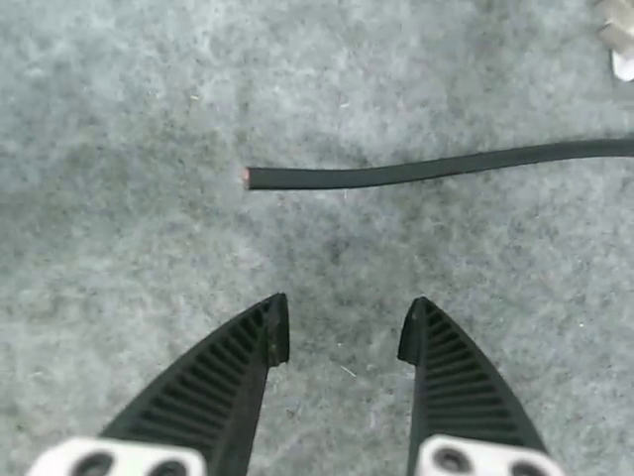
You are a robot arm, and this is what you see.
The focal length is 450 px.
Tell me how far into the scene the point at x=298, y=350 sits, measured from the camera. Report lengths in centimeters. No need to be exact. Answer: 14 centimeters
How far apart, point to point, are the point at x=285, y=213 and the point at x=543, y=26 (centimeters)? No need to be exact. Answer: 10 centimeters
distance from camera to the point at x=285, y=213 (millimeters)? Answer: 135 millimeters
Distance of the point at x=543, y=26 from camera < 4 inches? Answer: nope
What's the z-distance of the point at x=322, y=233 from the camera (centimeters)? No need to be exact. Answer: 14 centimeters
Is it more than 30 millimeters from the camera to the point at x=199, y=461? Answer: yep
